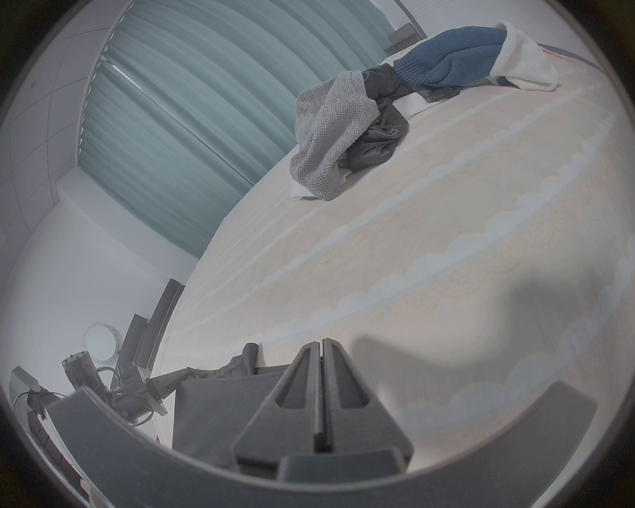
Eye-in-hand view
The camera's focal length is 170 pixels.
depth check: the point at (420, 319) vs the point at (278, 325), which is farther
the point at (278, 325)

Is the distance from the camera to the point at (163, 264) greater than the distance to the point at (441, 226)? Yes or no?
yes

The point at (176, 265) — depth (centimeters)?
198.2 cm

